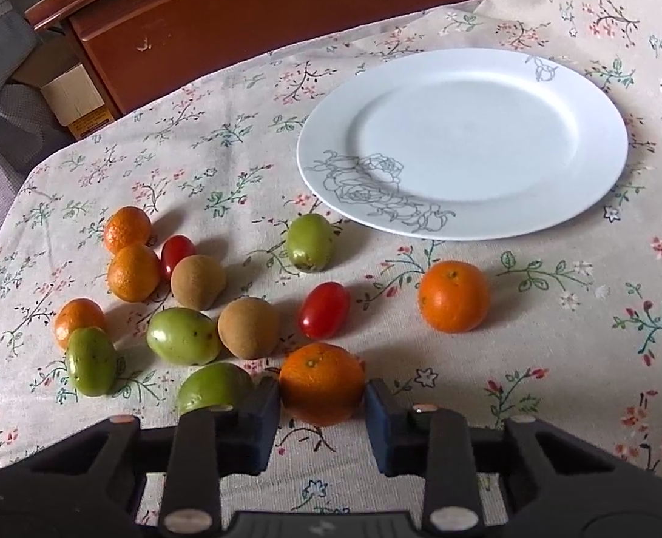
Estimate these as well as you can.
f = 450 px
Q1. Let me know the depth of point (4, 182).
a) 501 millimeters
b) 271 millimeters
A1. a

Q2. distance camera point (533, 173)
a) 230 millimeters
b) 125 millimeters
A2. a

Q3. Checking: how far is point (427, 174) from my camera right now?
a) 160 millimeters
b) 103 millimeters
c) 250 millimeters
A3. c

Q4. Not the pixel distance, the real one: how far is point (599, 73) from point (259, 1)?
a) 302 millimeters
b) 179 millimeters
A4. a

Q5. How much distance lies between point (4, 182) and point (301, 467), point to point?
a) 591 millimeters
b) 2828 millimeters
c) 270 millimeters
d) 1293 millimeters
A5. a

